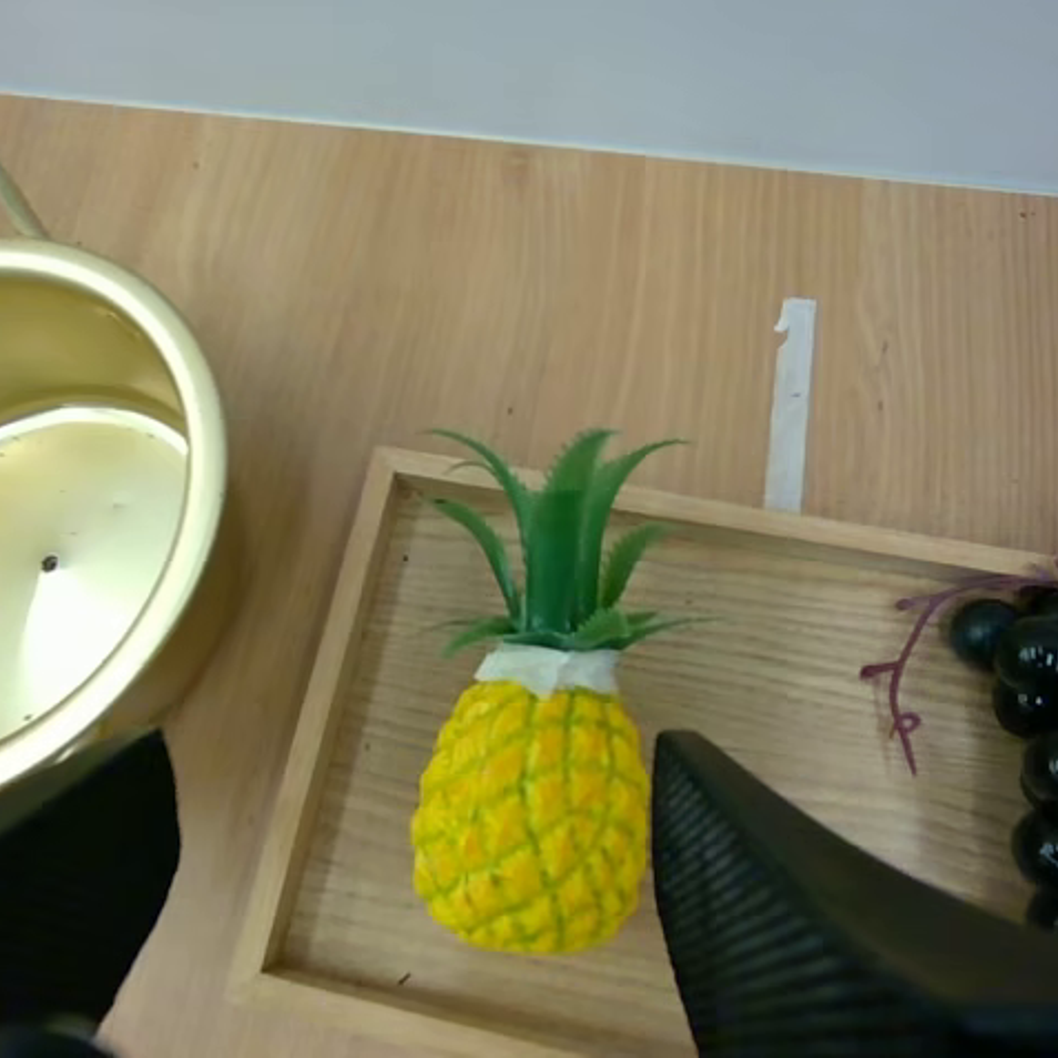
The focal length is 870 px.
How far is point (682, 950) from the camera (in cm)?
10.0
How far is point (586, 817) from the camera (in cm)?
19.4
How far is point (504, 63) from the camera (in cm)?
30.8
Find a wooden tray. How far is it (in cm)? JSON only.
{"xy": [342, 945], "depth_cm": 23.9}
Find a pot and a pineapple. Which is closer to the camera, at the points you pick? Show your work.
Pot: pixel (12, 446), depth ~ 29.7 cm
Pineapple: pixel (531, 819), depth ~ 19.2 cm
Compare the depths: 19.2 < 29.7
Closer: pineapple
